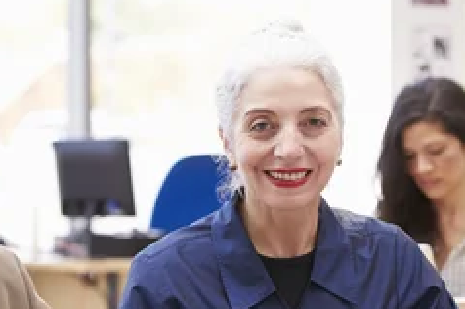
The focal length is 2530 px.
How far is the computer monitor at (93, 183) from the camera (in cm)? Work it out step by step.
Endpoints: (57, 178), (132, 178)
Real size ≈ 27.8 cm
Size in the image = 132 − 57 = 75 px
Distance = focal length × real size / size in the image = 2530 × 27.8 / 75 = 937.8 cm
